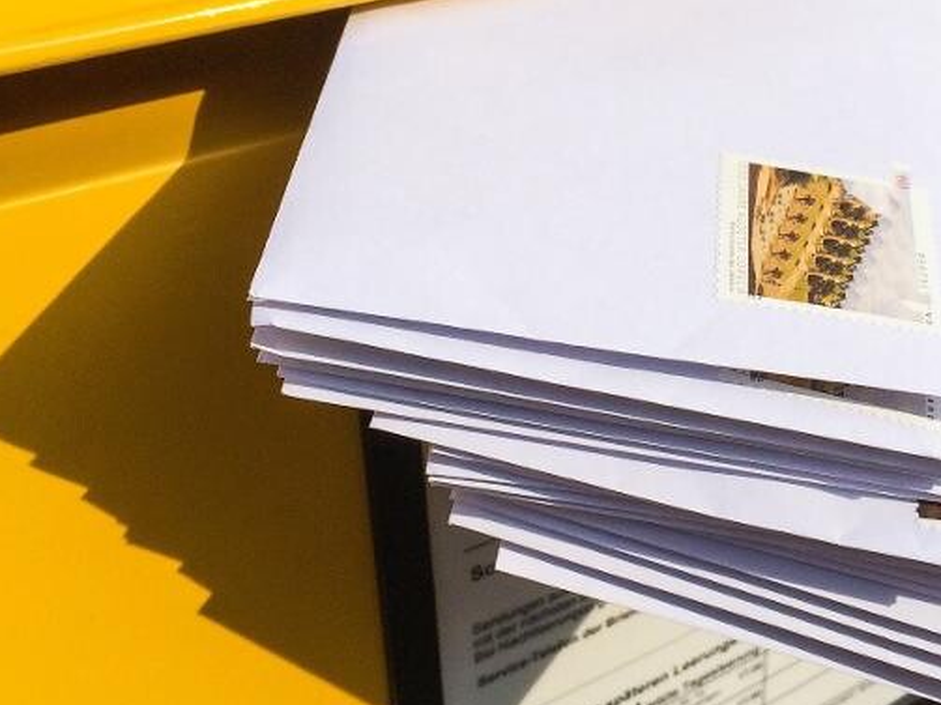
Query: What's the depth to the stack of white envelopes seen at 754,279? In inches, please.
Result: 13.8 in
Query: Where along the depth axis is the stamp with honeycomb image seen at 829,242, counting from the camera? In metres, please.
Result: 0.354 m
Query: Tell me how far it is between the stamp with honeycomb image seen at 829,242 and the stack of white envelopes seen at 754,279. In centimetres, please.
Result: 1.4 cm
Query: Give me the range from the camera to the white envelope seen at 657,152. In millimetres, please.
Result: 364 mm
